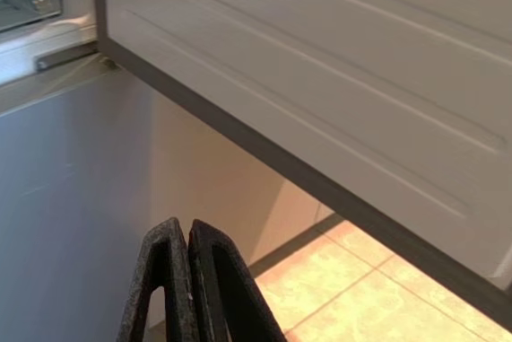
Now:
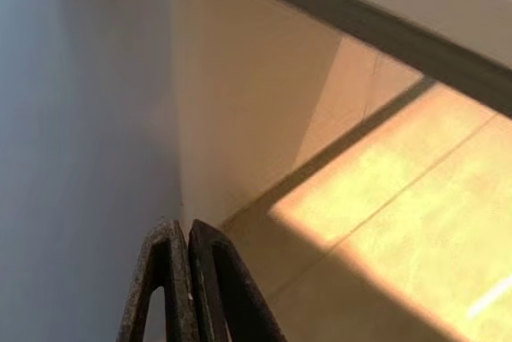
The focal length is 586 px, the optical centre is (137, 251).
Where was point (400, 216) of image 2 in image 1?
[341, 313]
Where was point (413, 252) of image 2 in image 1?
out of view
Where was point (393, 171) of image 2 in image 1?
[337, 272]
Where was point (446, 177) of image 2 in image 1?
[382, 281]
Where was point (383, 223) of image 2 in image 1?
[326, 318]
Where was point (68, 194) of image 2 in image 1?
[52, 273]
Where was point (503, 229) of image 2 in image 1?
[430, 331]
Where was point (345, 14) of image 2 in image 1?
[284, 165]
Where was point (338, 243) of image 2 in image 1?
[286, 333]
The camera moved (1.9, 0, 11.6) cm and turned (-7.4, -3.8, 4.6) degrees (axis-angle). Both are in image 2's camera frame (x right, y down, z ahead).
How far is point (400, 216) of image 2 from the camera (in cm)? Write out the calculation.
Same point in image 1: (341, 313)
Lens distortion: small
Corrected for the turn = (341, 313) rotated by (7.4, 3.8, -4.6) degrees = (386, 219)
Shift in x = 386 − 400 = -14 px
Pixels from centre = 386 − 137 = 249 px
Depth = (focal length × move right − pixels from centre × move ahead) / shift = (586 × 1.9 − 249 × 11.6) / (-14) = (1113.4 − 2888.4) / (-14) = -1775 / (-14) = 126.8 cm
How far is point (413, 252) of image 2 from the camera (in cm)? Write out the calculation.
Same point in image 1: out of view, so can't triangulate
Estimated depth ≈ 123.1 cm
